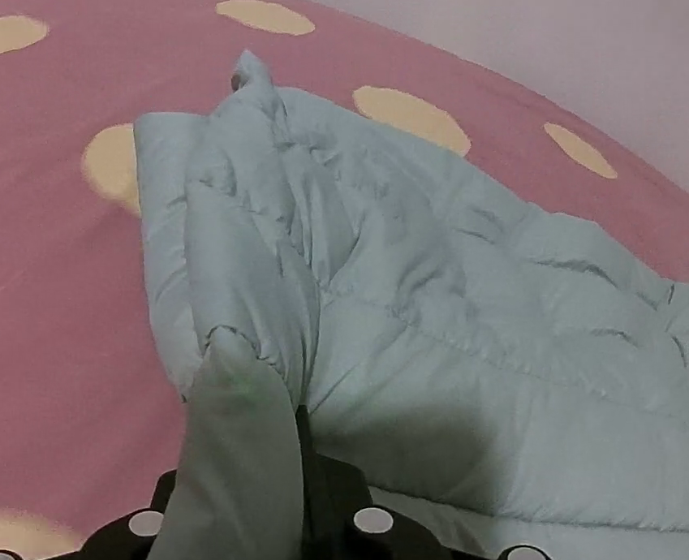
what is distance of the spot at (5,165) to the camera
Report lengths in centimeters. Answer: It's 21.9 cm away.
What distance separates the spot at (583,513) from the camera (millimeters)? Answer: Depth: 154 mm.
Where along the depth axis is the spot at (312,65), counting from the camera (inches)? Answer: Around 17.0 in.
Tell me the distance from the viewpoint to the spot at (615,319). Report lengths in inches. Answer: 9.6 in or so.
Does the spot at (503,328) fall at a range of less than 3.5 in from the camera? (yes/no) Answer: No.
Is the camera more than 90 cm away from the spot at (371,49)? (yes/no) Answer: No.
